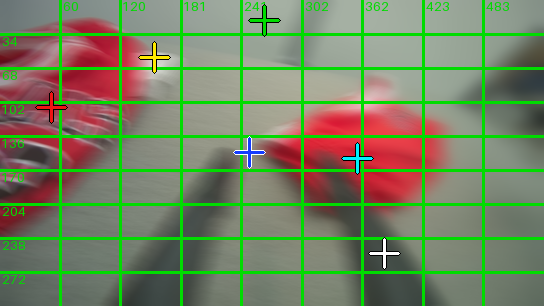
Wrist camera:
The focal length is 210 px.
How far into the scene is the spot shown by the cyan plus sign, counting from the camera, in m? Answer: about 0.188 meters
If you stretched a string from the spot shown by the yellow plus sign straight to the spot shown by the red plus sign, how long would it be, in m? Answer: about 0.136 meters
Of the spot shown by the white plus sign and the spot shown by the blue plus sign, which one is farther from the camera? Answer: the spot shown by the blue plus sign
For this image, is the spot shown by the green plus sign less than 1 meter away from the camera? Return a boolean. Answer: true
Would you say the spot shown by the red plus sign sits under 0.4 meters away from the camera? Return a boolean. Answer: true
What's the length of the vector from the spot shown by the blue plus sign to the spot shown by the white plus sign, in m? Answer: about 0.173 meters
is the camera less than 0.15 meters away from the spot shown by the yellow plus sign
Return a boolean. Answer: false
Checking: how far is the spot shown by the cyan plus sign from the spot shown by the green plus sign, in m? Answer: about 0.559 meters
